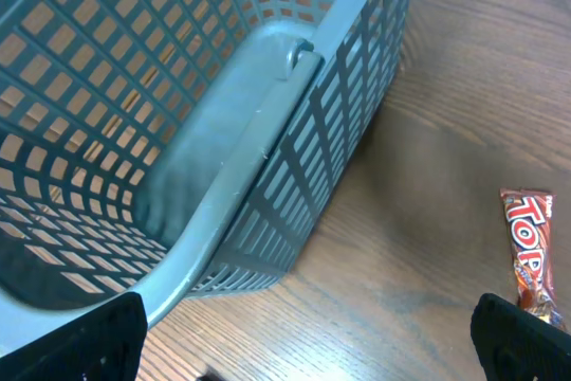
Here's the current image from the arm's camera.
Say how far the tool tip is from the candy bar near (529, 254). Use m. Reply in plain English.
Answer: It measures 0.327 meters.
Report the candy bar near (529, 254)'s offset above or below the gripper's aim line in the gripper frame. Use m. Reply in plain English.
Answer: You'd move 0.131 meters down.
